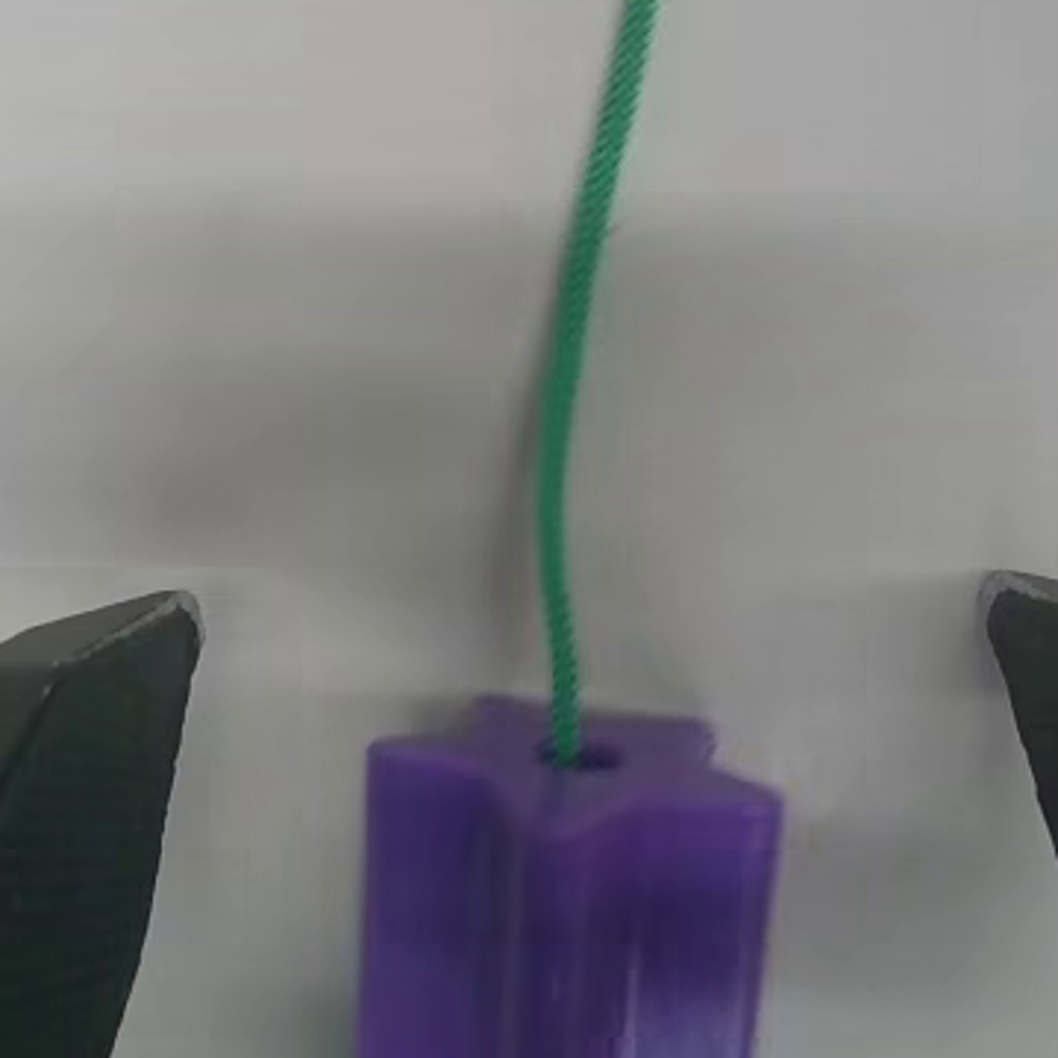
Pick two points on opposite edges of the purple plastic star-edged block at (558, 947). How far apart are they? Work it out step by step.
Actual size ≈ 3.2 cm
Opposite edges: (365, 940), (762, 955)
Size in the image = √((762 − 365)² + (955 − 940)²) = 397 px
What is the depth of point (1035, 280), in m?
0.098
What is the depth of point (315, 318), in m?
0.106
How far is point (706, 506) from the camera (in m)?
0.104
